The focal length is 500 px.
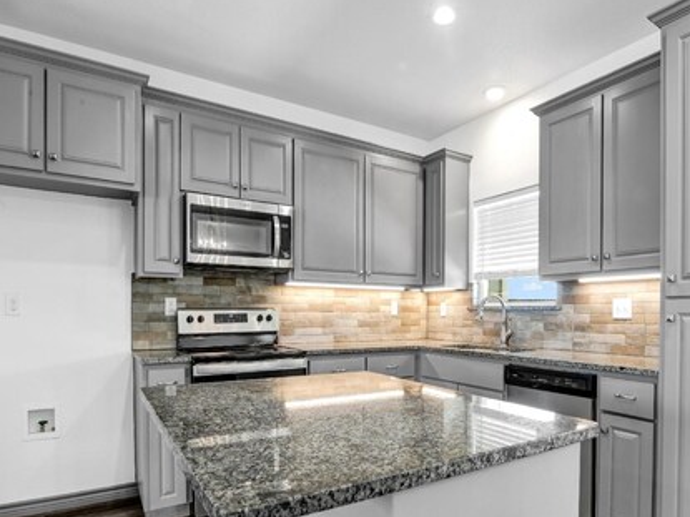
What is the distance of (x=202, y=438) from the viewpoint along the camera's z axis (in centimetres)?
103

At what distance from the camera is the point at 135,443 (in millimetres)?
3087

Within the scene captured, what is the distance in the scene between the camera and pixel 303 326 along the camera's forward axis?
3.75m

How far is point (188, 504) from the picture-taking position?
2815 millimetres

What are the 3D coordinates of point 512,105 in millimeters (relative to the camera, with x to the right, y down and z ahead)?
(1235, -1110, 3654)

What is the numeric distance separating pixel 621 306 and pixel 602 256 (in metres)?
0.39

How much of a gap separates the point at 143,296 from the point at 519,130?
2.79 m

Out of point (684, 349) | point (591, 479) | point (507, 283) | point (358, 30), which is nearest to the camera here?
point (684, 349)

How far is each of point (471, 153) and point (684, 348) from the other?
2405 mm

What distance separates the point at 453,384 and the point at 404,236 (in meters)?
1.26

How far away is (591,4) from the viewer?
2508 mm

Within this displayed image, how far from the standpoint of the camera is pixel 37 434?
290 centimetres

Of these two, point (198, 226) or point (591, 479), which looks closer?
point (591, 479)

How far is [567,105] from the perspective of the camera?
111 inches

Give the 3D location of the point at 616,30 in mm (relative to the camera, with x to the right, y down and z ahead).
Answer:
(1489, -1241, 2725)

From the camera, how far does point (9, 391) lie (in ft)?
9.35

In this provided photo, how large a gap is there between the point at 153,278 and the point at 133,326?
0.32 meters

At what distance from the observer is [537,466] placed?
105cm

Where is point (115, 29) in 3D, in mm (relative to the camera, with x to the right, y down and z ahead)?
(-1258, -1260, 2915)

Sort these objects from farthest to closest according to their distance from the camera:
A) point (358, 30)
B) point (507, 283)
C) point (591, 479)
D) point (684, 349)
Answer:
point (507, 283) → point (358, 30) → point (591, 479) → point (684, 349)

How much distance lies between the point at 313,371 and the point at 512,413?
6.50 feet

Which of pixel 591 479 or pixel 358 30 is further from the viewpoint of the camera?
pixel 358 30
